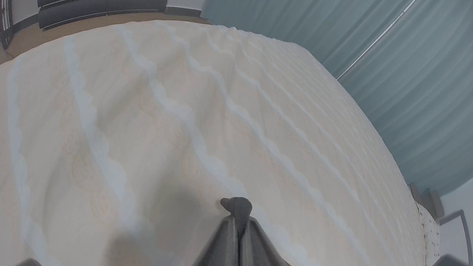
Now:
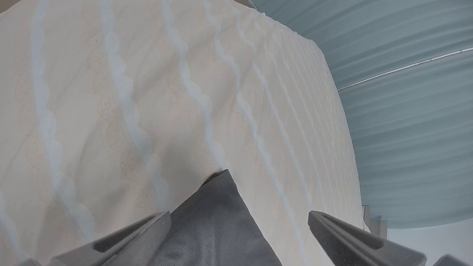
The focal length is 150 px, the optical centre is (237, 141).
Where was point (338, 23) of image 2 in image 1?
[310, 17]
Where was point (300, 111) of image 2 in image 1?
[307, 103]
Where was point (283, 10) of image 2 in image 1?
[256, 28]
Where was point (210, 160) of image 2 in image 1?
[210, 182]
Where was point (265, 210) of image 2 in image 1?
[307, 229]
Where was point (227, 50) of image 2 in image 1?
[202, 62]
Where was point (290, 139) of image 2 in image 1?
[307, 134]
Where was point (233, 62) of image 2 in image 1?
[212, 71]
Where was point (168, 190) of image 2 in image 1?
[156, 232]
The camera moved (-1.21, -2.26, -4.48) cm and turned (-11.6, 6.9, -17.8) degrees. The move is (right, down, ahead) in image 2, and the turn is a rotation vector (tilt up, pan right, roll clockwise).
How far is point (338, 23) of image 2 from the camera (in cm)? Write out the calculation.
Match in image 1: (310, 17)
Lens distortion: too large to triangulate
Depth by eye ≈ 86.7 cm
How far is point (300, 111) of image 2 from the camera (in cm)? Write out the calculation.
Match in image 1: (307, 103)
Lens distortion: too large to triangulate
Depth by eye ≈ 34.8 cm
